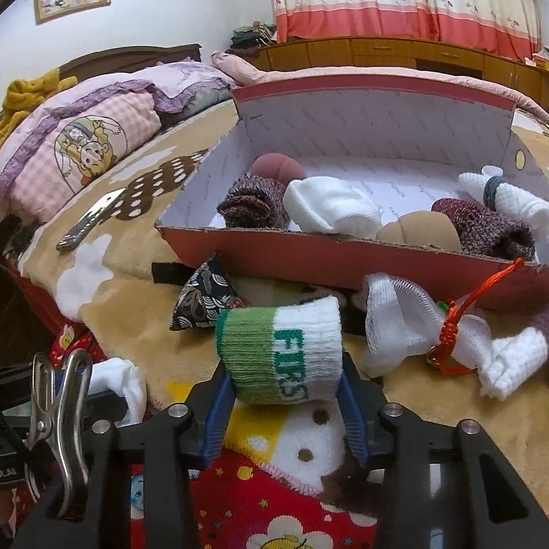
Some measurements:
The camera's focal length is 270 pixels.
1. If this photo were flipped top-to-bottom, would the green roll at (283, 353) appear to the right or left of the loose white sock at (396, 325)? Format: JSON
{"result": "left"}
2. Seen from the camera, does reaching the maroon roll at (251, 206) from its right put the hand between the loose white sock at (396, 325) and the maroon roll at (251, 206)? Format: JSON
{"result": "yes"}
